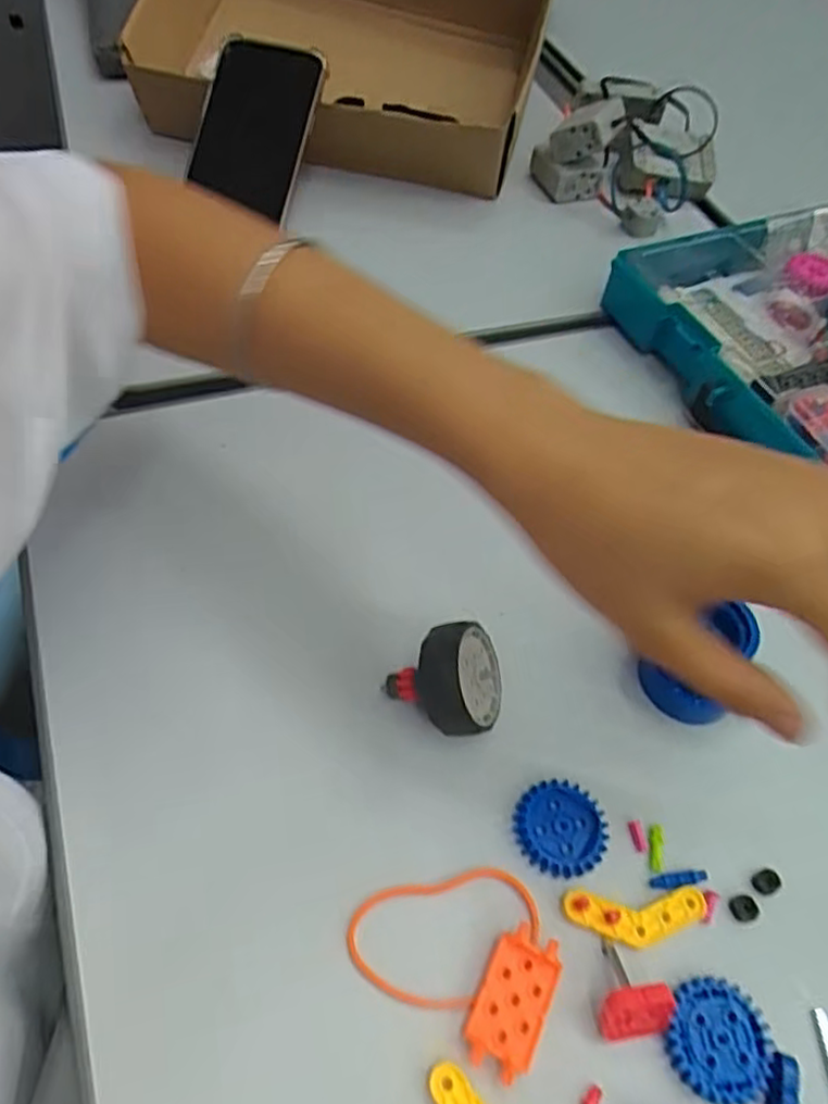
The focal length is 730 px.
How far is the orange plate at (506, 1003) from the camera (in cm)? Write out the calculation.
Edge pixels: (527, 924), (480, 1064)
Real span ≈ 5.5 cm
Apparent span = √((527 - 480)² + (1064 - 924)²) = 148 px
Depth = focal length × real span / apparent span = 730 × 5.5 / 148 = 27.1 cm
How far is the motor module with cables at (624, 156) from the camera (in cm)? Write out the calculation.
Edge pixels: (531, 156), (716, 156)
Real span ≈ 15.4 cm
Apparent span = 716 - 531 = 185 px
Depth = focal length × real span / apparent span = 730 × 15.4 / 185 = 60.8 cm
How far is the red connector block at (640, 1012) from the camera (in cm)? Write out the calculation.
Edge pixels: (598, 1012), (673, 1012)
Real span ≈ 2.8 cm
Apparent span = 673 - 598 = 75 px
Depth = focal length × real span / apparent span = 730 × 2.8 / 75 = 27.3 cm
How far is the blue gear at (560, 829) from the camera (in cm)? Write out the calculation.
Edge pixels: (559, 780), (559, 879)
Real span ≈ 4.2 cm
Apparent span = 879 - 780 = 99 px
Depth = focal length × real span / apparent span = 730 × 4.2 / 99 = 31.0 cm
